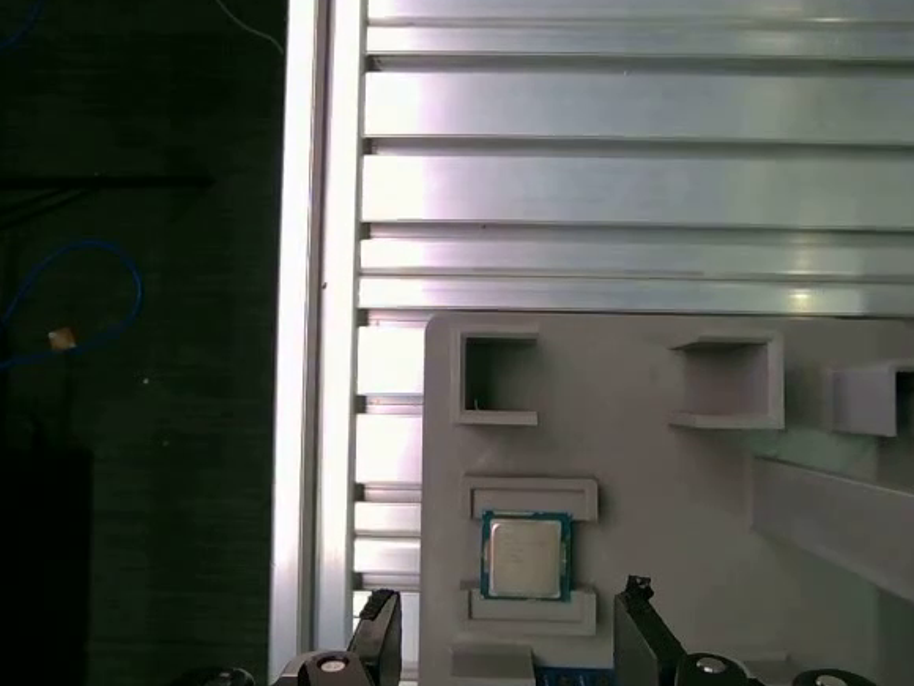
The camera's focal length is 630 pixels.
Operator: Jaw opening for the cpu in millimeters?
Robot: 38 mm.
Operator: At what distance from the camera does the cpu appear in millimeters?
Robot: 261 mm.
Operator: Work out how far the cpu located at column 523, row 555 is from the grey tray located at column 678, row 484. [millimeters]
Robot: 75 mm.
